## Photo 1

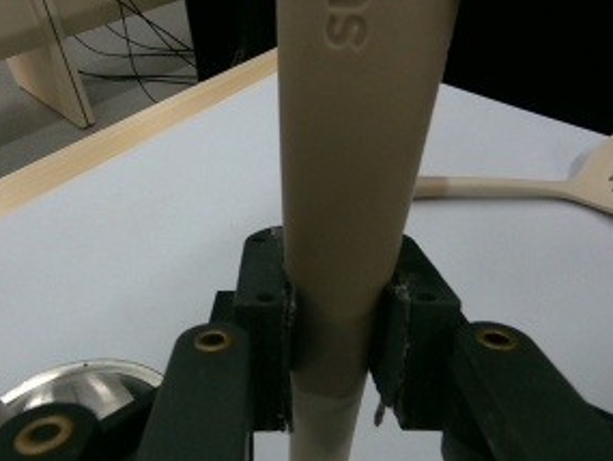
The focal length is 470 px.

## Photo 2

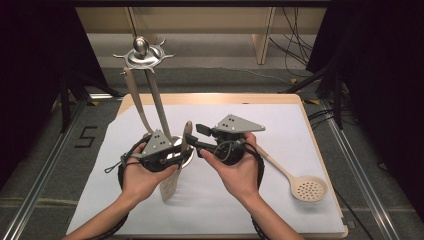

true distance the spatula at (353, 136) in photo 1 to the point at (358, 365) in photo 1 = 5.1 centimeters
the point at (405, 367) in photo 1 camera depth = 8.0 centimeters
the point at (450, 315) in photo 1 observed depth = 7.8 centimeters
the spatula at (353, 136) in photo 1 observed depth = 6.7 centimeters
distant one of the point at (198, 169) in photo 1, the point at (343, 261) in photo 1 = The point at (198, 169) in photo 1
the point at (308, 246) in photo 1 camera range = 8.0 centimeters
